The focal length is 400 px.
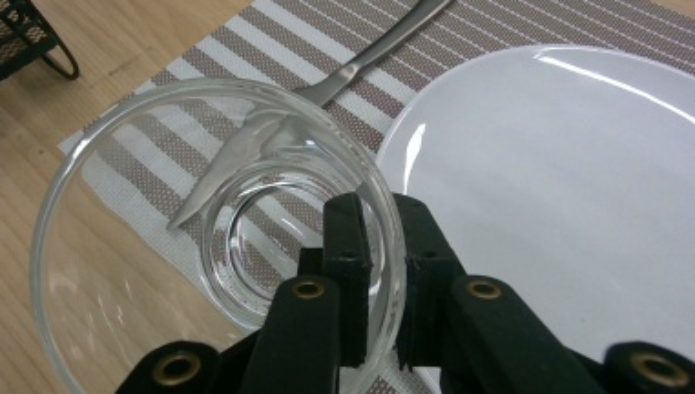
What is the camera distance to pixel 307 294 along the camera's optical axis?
0.231ft

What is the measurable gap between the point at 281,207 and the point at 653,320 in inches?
6.26

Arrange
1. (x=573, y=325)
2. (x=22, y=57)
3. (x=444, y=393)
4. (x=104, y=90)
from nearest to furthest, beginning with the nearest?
(x=444, y=393), (x=573, y=325), (x=22, y=57), (x=104, y=90)

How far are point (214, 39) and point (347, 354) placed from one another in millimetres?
217

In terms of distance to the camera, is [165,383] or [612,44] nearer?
[165,383]

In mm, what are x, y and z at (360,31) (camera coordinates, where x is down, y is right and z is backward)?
(-99, 8, -237)

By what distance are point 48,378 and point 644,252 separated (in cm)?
25.7

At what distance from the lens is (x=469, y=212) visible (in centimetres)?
18.4

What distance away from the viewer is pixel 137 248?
173 mm

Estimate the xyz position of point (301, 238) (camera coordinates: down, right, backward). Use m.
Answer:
(0.017, -0.019, -0.166)

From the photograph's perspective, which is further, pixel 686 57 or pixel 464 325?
pixel 686 57

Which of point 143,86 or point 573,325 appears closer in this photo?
point 573,325

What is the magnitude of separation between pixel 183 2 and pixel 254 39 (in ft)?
0.194

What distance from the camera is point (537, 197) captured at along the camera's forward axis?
7.37 inches

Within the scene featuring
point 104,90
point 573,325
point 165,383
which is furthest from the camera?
point 104,90

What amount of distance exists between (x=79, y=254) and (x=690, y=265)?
0.857 feet

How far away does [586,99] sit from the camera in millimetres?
205

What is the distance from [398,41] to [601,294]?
0.162 m

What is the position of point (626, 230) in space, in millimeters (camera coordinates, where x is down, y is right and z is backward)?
(15, 125, -180)

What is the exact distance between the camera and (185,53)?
0.230 metres

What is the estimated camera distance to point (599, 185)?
189 mm

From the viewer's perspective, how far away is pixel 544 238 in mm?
179

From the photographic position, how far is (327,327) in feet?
0.201
